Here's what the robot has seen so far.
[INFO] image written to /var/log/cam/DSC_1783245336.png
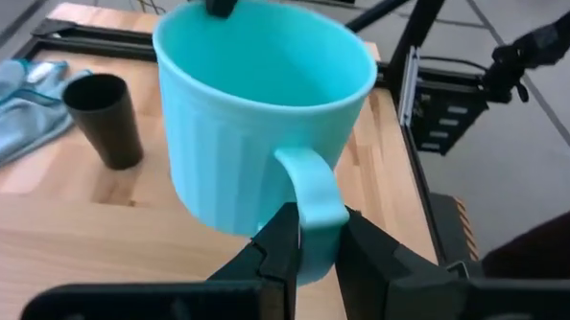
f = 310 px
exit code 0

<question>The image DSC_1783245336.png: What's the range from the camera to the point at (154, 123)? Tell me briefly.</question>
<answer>Looks like 517mm.</answer>
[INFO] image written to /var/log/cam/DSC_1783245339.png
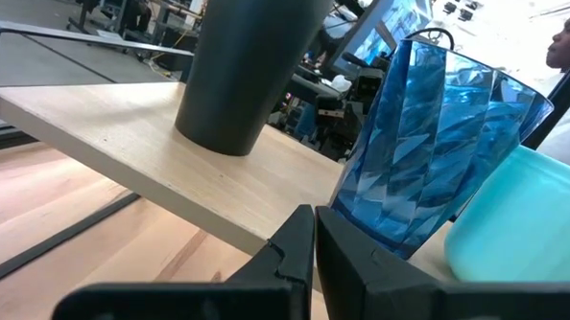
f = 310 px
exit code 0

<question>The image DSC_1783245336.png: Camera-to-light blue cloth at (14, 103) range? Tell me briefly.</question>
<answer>459mm or so.</answer>
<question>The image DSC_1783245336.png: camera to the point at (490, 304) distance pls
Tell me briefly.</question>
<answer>Close to 35mm.</answer>
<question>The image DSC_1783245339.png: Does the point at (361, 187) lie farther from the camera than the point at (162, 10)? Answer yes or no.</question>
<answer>No</answer>
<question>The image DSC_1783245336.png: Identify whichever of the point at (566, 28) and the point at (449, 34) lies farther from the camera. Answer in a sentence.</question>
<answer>I'd go with the point at (449, 34).</answer>
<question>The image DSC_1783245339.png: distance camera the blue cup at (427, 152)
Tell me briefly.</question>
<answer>About 169mm from the camera.</answer>
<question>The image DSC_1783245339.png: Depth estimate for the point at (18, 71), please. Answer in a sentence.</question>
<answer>I'd estimate 1866mm.</answer>
